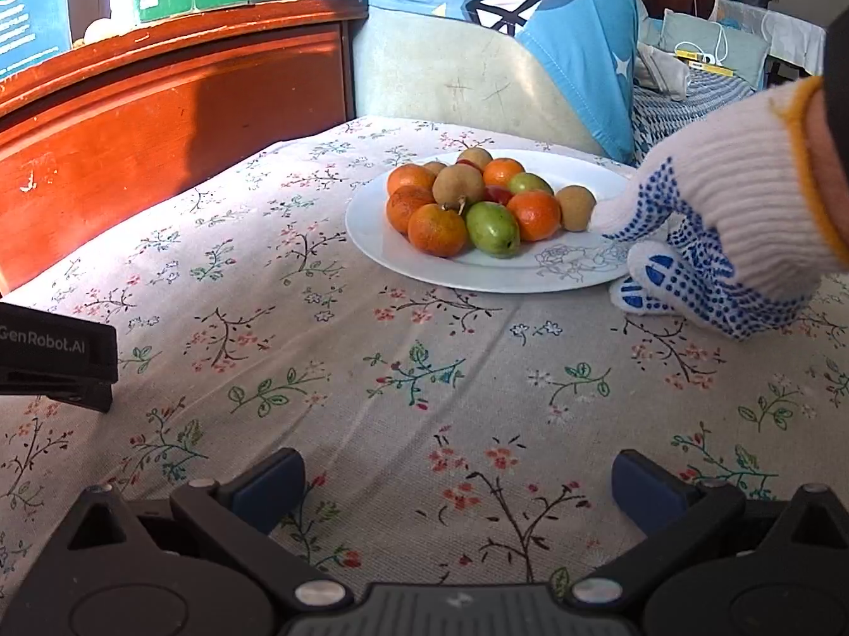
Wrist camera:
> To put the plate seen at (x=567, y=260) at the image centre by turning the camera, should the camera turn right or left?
right
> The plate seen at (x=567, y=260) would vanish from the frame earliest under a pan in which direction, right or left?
left
